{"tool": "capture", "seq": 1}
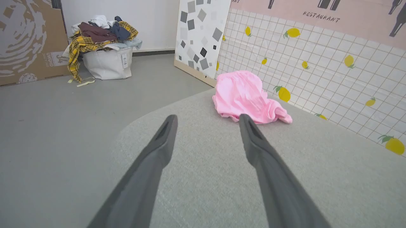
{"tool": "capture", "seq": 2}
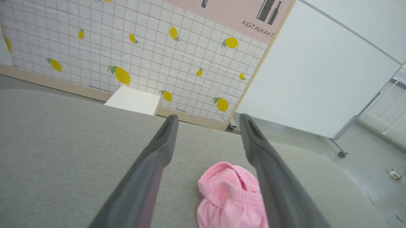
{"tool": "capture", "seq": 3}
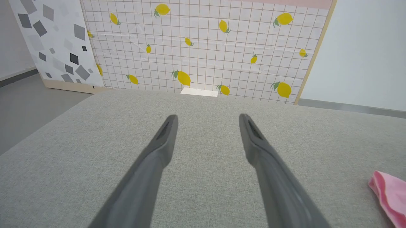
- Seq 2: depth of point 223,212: 219 mm.
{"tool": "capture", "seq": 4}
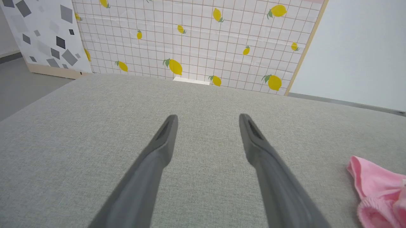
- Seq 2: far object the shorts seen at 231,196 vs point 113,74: Point 113,74.
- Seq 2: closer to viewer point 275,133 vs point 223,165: Point 223,165.
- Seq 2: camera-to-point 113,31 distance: 673 mm.
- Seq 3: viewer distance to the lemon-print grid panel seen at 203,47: 787 mm.
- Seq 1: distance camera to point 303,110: 479 mm.
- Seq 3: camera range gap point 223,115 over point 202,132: 54 mm.
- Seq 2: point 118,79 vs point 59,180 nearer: Point 59,180.
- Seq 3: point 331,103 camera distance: 992 mm.
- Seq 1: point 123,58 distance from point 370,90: 1419 mm.
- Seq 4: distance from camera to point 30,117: 262 mm.
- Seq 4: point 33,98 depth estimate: 825 mm.
